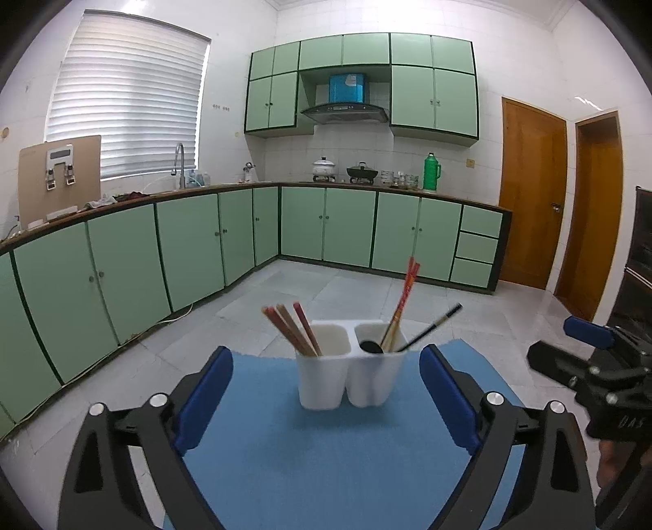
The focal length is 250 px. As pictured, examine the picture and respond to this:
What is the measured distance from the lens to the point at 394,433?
30.2 cm

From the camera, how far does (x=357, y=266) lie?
2.294 m

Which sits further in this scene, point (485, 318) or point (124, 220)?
point (485, 318)

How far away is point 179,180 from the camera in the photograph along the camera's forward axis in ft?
5.486

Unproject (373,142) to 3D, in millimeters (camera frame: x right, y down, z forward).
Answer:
(492, -1396, 2294)

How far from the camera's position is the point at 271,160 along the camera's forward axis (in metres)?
2.742

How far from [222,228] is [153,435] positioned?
1.763m

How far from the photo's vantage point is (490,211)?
1.670m

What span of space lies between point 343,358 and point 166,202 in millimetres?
1366

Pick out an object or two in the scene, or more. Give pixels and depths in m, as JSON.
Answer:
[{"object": "black spoon", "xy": [371, 347], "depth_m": 0.304}, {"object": "black chopstick", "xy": [432, 328], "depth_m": 0.274}, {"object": "grey tiled floor", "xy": [285, 294], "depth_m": 1.827}, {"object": "white two-compartment utensil holder", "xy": [351, 375], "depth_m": 0.320}, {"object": "blue mat", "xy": [326, 457], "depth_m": 0.268}]

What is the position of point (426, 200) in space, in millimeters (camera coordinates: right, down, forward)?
(813, -623, 1852)

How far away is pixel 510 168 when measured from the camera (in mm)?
1855

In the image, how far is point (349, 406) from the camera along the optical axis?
354 mm

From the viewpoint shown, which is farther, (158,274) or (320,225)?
(320,225)

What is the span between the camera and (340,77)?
187.0 centimetres

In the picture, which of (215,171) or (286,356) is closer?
(286,356)

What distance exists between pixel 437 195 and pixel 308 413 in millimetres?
1940

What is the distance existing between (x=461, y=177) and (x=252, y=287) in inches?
87.89
